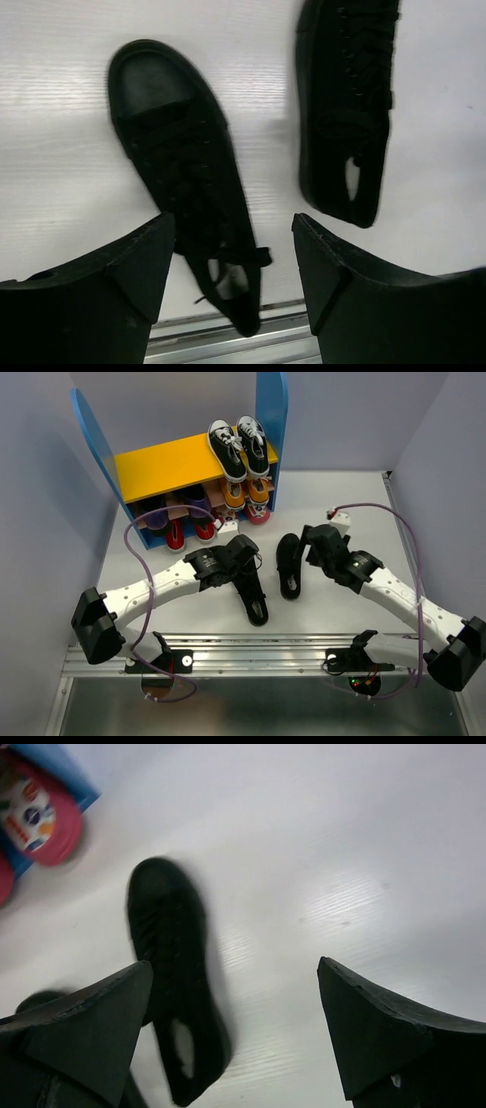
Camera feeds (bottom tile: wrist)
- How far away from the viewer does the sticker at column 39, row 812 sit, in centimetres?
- Around 34.6 centimeters.
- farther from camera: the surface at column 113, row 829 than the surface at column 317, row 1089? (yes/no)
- Yes.
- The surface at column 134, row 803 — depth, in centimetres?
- Around 37.6 centimeters.
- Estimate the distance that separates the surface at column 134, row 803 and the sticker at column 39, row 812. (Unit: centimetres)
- Around 10.8 centimeters.
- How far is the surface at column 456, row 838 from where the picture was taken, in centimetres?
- Around 29.3 centimeters.
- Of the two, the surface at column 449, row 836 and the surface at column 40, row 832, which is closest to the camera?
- The surface at column 449, row 836.
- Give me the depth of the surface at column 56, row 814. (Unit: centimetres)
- Around 34.3 centimeters.
